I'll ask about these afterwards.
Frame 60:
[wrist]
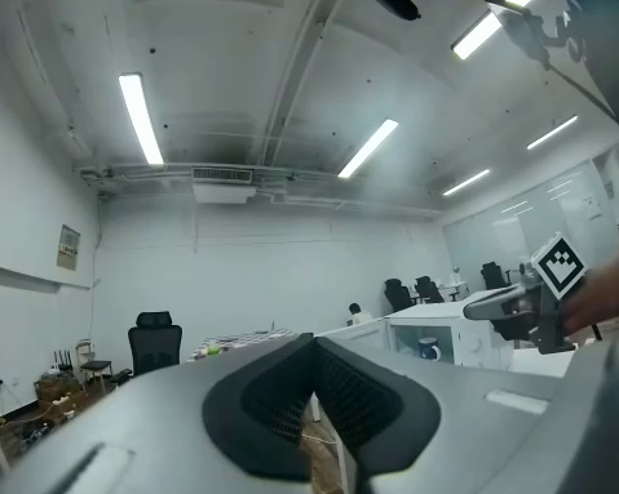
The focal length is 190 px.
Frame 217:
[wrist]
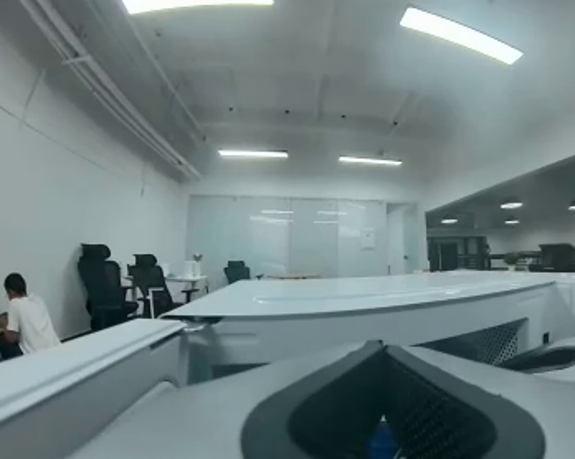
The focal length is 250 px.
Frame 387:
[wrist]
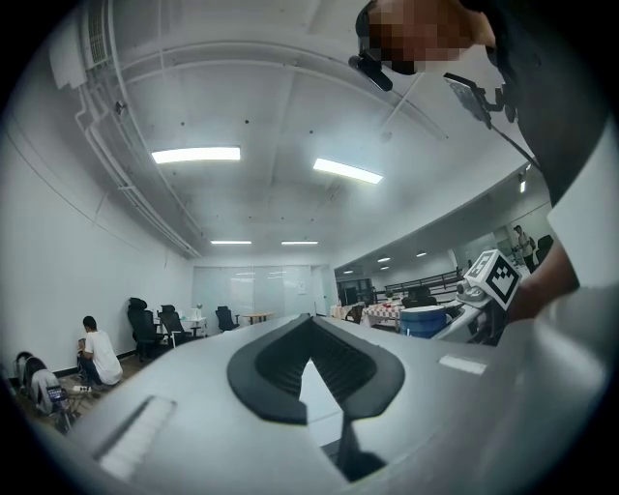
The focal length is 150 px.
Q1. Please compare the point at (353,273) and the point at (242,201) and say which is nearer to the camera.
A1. the point at (242,201)

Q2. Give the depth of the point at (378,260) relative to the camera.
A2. 481 centimetres

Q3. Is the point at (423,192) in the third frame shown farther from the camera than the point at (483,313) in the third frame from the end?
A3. yes

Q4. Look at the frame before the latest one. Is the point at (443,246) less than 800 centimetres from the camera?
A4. yes

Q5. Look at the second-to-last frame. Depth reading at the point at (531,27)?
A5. 145 centimetres

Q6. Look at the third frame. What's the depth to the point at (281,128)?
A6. 209 centimetres

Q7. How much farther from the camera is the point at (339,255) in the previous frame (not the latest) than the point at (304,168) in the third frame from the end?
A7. 144 centimetres

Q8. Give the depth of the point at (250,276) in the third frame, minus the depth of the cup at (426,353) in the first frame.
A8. 445 centimetres

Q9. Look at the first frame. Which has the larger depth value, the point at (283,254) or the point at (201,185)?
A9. the point at (283,254)

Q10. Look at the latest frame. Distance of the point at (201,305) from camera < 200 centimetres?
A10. no

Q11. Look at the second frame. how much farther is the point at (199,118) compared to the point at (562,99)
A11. 359 centimetres

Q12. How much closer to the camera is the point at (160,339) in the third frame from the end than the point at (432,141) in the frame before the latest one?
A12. 356 centimetres

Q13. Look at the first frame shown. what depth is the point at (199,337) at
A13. 281 centimetres

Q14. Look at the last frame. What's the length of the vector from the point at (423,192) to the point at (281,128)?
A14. 315 centimetres

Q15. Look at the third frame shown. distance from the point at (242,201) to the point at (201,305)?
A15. 297 centimetres

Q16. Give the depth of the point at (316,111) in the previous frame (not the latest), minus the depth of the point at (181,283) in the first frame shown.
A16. 169 centimetres

